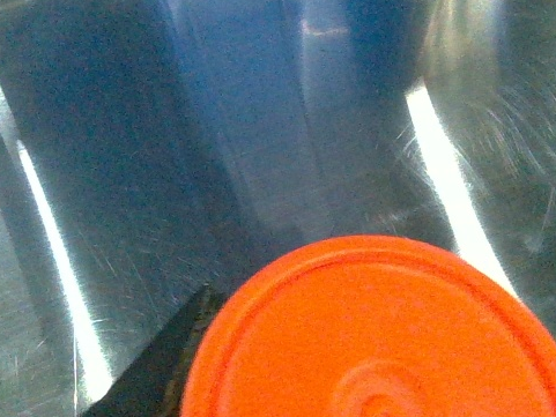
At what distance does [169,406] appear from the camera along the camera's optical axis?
6.3cm

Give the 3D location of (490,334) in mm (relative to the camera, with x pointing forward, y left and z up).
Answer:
(64, -29, -17)

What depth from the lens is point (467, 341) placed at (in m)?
0.06

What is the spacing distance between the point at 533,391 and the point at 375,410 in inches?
0.83

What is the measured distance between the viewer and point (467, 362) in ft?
0.20

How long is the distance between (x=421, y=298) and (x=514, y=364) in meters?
0.01

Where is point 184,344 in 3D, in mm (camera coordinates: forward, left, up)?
(71, 14, -21)

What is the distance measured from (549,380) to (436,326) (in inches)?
0.62

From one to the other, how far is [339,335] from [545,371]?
0.03 m

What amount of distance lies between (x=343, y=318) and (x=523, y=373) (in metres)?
0.03

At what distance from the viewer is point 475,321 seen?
0.06 meters

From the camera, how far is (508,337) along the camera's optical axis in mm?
64

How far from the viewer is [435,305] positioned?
0.07 m

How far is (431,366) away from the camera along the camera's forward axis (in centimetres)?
6.2

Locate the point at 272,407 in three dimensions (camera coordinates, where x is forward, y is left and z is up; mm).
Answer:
(61, 1, -26)

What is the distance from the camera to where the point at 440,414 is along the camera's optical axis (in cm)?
6.0

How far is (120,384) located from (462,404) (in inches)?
1.85

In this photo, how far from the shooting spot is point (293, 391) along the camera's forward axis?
62 millimetres
